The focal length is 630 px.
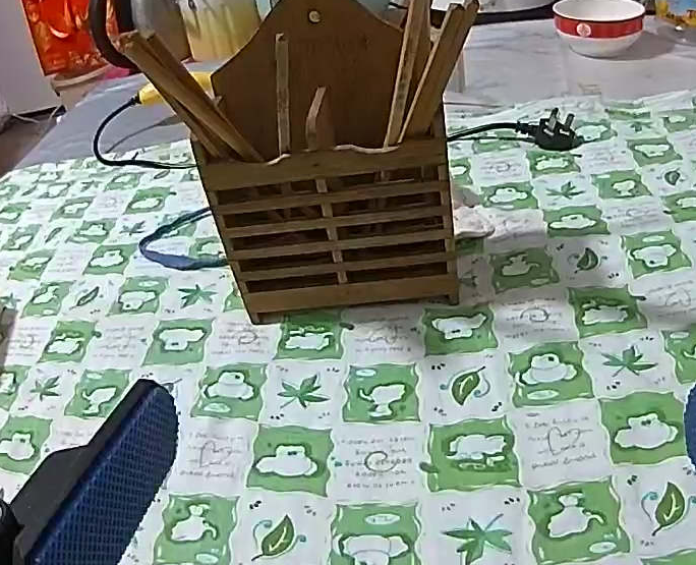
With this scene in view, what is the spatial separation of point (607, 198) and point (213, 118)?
0.301m

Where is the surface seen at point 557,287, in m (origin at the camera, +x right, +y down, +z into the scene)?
(0.132, 0.005, 0.384)

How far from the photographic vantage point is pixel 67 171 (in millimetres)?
686

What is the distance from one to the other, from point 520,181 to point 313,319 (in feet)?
0.685

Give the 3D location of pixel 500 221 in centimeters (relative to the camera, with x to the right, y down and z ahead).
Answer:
(11.2, -4.5, 45.1)

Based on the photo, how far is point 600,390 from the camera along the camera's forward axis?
315mm

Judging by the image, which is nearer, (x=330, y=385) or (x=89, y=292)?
(x=330, y=385)

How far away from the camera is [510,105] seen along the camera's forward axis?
0.609 meters

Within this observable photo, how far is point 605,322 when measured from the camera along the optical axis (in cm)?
35.4

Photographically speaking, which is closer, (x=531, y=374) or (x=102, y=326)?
(x=531, y=374)

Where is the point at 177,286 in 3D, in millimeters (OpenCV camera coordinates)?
(-129, 5, 461)

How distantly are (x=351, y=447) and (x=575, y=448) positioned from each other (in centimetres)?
11.5

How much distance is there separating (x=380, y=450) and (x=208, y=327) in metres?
0.160

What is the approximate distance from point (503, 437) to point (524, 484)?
1.24 inches

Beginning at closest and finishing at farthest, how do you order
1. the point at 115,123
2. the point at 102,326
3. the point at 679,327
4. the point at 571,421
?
the point at 571,421 < the point at 679,327 < the point at 102,326 < the point at 115,123

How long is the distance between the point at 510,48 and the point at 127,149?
49.9 centimetres

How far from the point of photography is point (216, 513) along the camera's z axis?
0.306 m

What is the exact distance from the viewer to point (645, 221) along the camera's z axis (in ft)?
1.354

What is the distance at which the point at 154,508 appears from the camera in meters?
0.313

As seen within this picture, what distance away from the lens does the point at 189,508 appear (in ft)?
1.019

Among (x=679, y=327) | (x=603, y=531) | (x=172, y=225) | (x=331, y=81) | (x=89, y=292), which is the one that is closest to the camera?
(x=603, y=531)

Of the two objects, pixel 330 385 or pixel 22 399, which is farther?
pixel 22 399

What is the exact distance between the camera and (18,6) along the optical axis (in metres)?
2.147
